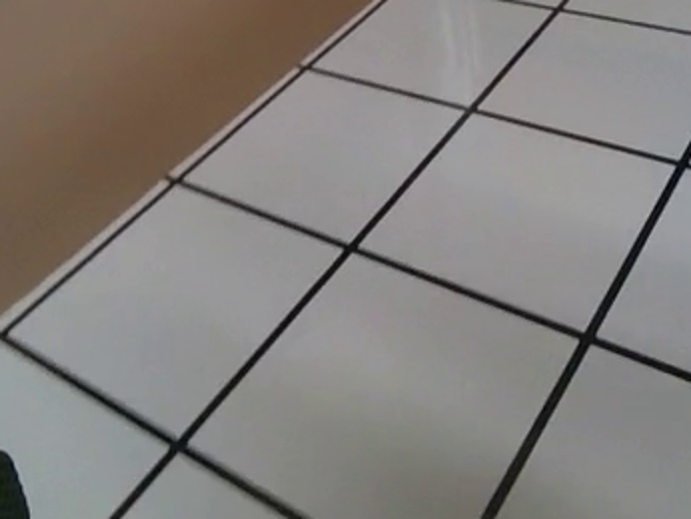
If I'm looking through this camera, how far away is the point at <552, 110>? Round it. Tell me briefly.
The camera is 36 cm from the point at <552, 110>.
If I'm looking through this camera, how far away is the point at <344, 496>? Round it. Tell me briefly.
The camera is 25 cm from the point at <344, 496>.
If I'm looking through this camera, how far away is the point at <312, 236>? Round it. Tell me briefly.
The camera is 33 cm from the point at <312, 236>.
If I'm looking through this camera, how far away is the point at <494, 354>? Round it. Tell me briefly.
The camera is 27 cm from the point at <494, 354>.
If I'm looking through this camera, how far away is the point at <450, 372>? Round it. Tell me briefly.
The camera is 27 cm from the point at <450, 372>.
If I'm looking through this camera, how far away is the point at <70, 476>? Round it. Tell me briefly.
The camera is 27 cm from the point at <70, 476>.
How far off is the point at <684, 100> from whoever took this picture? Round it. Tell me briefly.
The point at <684, 100> sits about 35 cm away.
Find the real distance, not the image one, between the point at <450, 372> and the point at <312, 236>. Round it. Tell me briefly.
Roughly 9 cm in a straight line.
